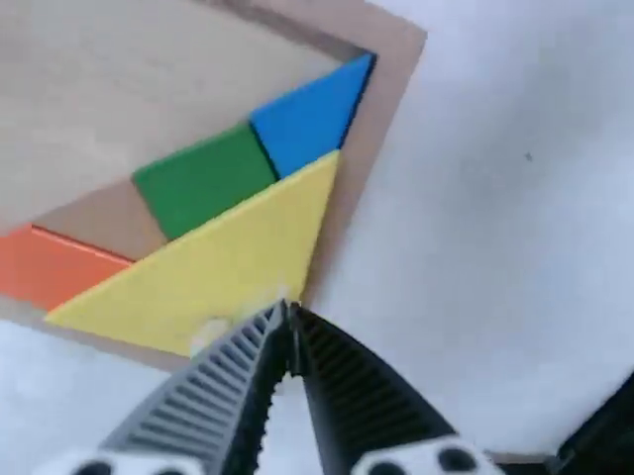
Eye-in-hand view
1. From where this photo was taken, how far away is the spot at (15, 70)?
4.9 inches.
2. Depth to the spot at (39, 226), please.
5.5 inches.
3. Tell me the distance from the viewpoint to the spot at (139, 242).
5.5 inches.
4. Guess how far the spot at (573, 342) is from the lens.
5.7 inches.
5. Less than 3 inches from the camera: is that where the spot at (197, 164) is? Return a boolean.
False
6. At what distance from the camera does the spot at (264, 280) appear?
5.5 inches.
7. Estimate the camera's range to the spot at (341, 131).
4.8 inches.
